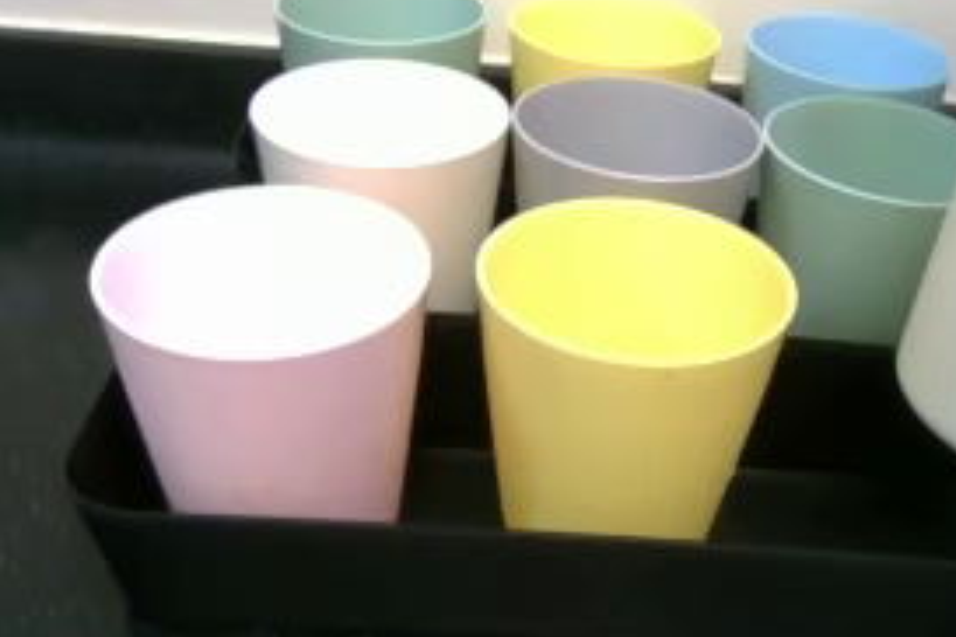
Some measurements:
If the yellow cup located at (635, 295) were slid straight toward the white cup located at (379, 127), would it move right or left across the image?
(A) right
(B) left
(B)
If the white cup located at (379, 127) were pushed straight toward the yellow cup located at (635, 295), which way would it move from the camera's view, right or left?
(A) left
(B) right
(B)
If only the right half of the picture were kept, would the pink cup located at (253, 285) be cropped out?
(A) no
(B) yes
(B)
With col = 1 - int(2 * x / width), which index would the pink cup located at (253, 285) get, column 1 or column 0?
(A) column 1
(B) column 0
(A)
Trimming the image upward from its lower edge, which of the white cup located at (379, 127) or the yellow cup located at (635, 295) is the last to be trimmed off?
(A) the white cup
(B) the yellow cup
(A)
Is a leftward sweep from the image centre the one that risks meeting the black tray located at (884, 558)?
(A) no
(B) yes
(A)
